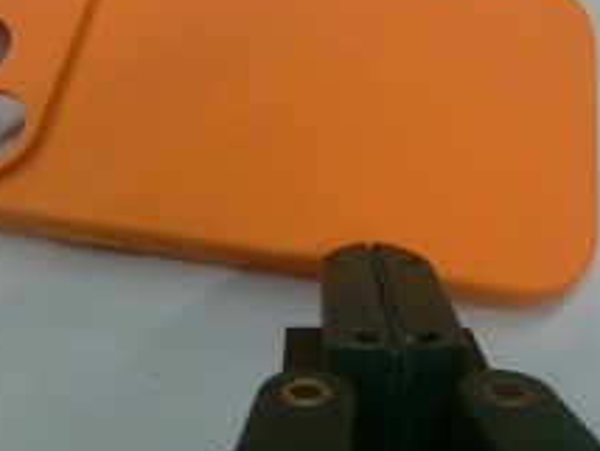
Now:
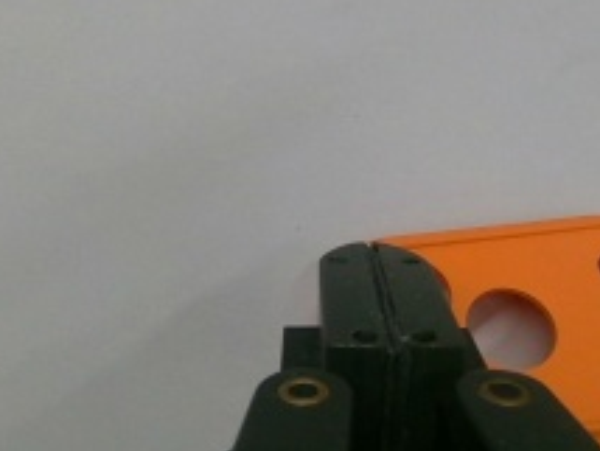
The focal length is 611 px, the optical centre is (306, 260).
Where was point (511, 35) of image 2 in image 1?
out of view
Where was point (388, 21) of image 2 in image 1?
out of view
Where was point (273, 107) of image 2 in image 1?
out of view
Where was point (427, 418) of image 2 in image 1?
on the gripper
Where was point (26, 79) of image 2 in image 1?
out of view
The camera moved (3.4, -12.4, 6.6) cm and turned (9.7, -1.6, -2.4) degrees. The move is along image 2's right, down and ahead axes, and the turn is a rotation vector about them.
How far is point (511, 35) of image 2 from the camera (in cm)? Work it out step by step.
Same point in image 1: out of view, so can't triangulate
Depth ~ 17.9 cm
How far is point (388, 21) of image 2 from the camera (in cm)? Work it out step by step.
Same point in image 1: out of view, so can't triangulate
Depth ~ 18.3 cm
